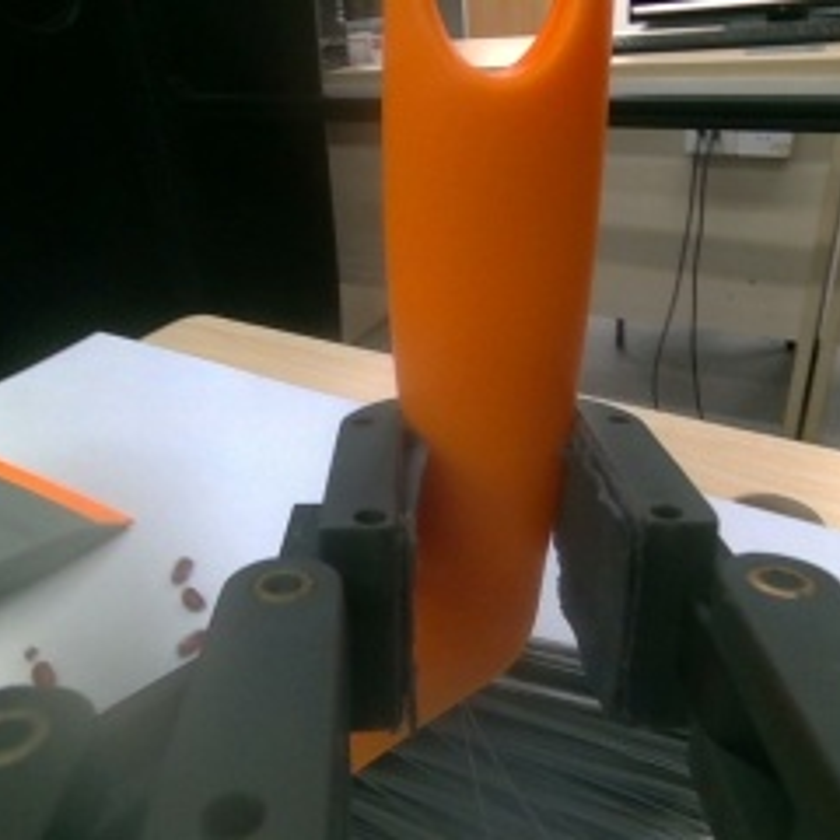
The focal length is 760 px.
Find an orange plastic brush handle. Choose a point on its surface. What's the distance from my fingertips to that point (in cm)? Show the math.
Where the fingertips would meet: at (474, 476), depth ≈ 11.2 cm
Orange plastic brush handle: at (495, 131), depth ≈ 7.5 cm
Ahead = object depth - fingertip depth = 7.5 - 11.2 = -3.7 cm
Right of the fingertips ≈ -0.1 cm
Down from the fingertips ≈ -3.7 cm
Total distance = sqrt(ahead^2 + right^2 + down^2) = sqrt((-3.7)^2 + (-0.1)^2 + (-3.7)^2) = 5.2 cm
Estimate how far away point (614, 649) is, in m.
0.078
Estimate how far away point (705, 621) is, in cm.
7.0
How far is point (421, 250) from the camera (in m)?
0.083
